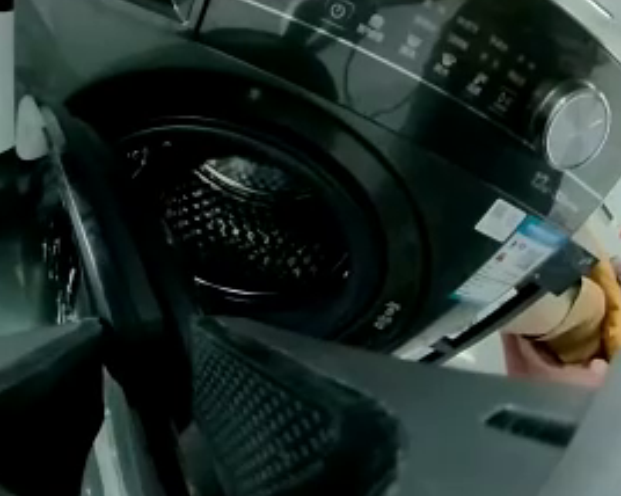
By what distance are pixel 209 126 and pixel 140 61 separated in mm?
83

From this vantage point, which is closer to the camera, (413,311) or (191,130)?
(191,130)

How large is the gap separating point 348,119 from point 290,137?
0.166 ft

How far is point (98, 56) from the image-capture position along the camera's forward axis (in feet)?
0.744

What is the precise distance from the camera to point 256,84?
24.4cm

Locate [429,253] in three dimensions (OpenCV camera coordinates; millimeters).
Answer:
(111, 7, 358)

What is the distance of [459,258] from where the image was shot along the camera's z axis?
358 millimetres

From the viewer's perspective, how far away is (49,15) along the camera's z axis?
0.201 meters

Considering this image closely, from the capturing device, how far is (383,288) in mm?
412

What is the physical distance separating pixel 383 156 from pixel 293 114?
78 mm

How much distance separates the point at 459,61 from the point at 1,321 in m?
0.907

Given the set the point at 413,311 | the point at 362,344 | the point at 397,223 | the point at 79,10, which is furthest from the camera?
the point at 362,344

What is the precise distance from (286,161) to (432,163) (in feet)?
0.385

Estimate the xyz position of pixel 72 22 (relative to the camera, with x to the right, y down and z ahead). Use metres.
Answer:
(-0.187, -0.190, 0.205)

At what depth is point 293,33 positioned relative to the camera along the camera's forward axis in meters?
0.218

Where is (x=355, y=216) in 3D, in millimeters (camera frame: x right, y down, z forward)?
(41, -28, 343)

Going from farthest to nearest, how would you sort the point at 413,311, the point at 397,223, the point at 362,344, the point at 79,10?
the point at 362,344
the point at 413,311
the point at 397,223
the point at 79,10

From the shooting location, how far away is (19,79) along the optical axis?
0.254 metres

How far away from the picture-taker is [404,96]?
9.77 inches

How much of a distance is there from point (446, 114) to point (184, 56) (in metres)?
0.199

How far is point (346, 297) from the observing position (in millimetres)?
444

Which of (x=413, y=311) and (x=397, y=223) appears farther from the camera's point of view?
(x=413, y=311)

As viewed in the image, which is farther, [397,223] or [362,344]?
[362,344]
